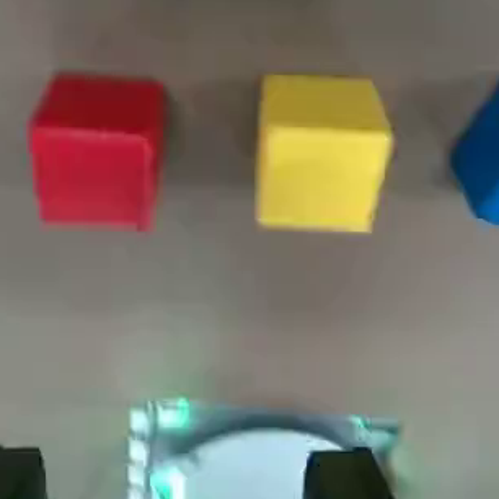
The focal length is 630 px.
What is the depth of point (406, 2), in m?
0.258
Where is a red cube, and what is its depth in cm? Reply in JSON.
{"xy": [98, 149], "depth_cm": 24.9}
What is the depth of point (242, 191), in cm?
32.4
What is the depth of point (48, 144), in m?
0.248
